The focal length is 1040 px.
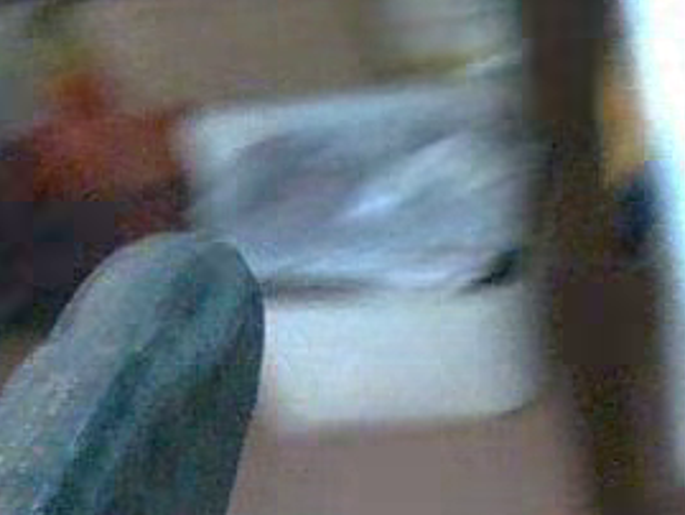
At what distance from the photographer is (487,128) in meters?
0.997

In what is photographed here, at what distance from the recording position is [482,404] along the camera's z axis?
102.6 centimetres

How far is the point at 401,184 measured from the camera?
3.150ft

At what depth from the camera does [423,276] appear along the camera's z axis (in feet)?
2.958

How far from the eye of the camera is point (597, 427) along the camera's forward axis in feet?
2.566

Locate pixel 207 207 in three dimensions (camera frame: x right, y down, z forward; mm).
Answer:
(-123, -48, 1020)

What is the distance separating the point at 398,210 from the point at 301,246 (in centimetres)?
9.1

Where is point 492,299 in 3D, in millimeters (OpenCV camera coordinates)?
(135, 37, 918)

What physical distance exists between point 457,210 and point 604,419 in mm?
243

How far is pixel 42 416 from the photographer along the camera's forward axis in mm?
73

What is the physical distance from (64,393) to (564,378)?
71.4 centimetres

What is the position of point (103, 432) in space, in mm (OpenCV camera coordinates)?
(-15, 11, 71)

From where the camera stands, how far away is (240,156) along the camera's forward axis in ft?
3.529

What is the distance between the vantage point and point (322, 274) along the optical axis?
3.040 ft

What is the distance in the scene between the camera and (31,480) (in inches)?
2.65
